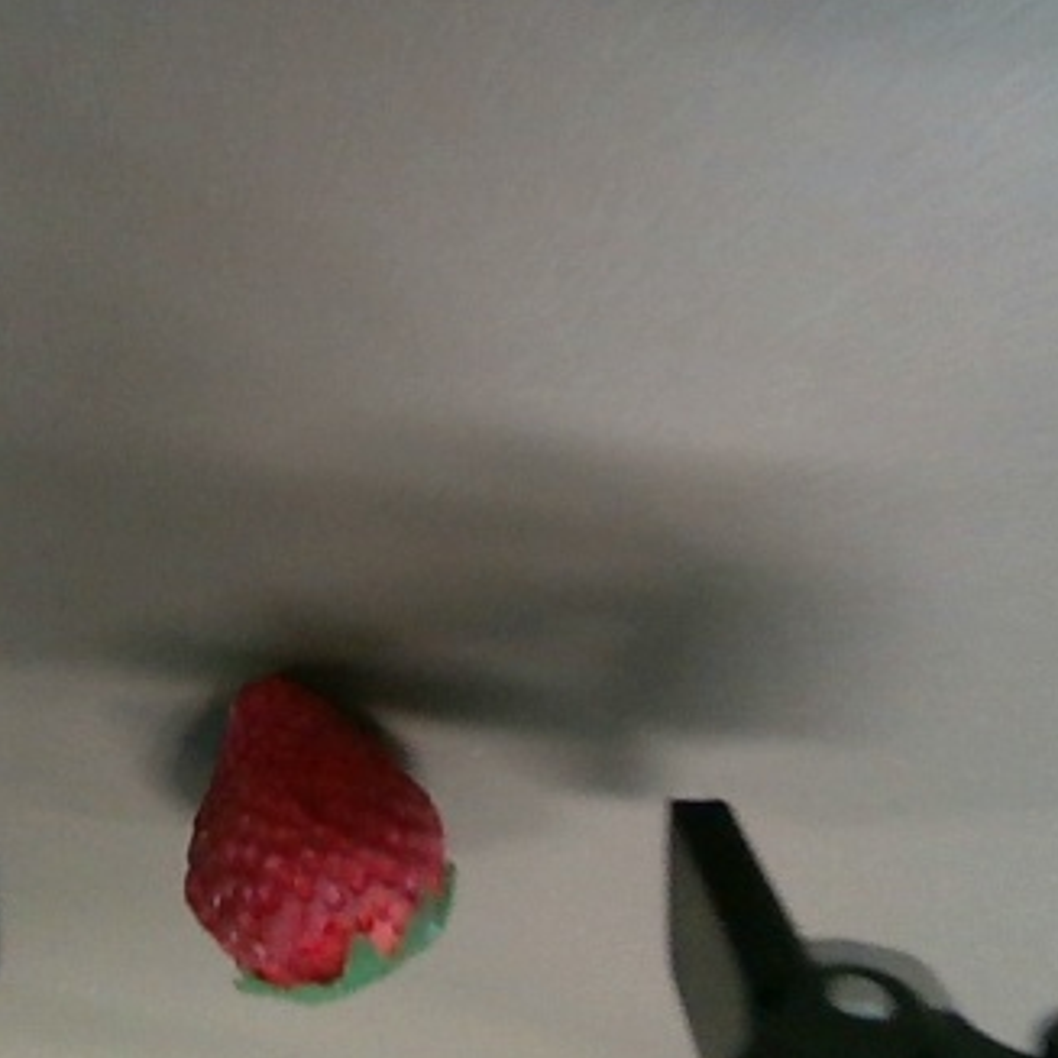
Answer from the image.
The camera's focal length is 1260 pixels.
<question>camera to the end strawberry at (315, 842) distance pls
Use millimetres.</question>
<answer>Roughly 147 millimetres</answer>
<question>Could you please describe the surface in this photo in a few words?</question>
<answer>A plain, light grey surface</answer>
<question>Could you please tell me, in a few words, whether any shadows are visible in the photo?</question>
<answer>Yes, there are shadows.</answer>
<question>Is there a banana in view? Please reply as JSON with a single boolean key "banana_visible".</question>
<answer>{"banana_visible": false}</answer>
<question>The end strawberry at (315, 842) less wide than 60 millimetres? Yes or no?</question>
<answer>Yes</answer>
